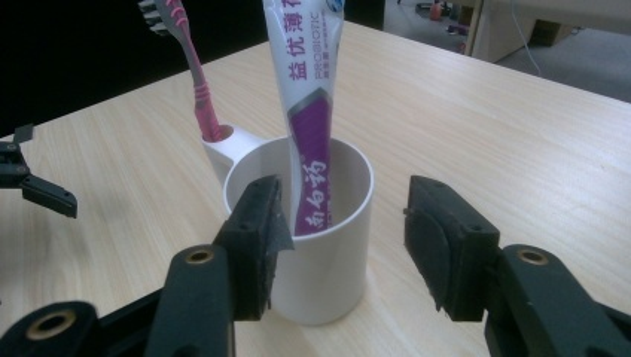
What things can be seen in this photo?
A white cup, a tube of toothpaste, a pink toothbrush, a light wood table and black gripper fingers are in view, with part of another black device at the left edge.
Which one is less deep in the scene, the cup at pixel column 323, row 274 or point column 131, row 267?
cup at pixel column 323, row 274
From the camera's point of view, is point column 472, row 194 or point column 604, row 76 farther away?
point column 604, row 76
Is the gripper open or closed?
The gripper is open, with a wide gap between its two black fingers.
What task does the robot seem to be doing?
It seems to be handling toothbrushing items, either reaching for the white cup or the toothpaste in it, or having just let go.
